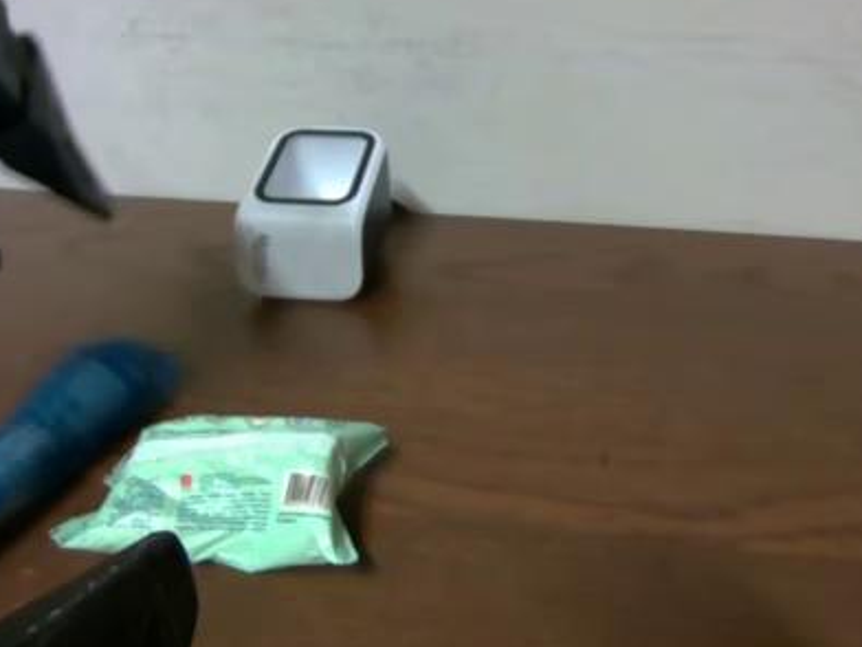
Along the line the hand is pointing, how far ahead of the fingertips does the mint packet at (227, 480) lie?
~17.3 cm
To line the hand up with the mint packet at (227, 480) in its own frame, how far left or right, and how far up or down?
13.2 cm left, 11.3 cm down
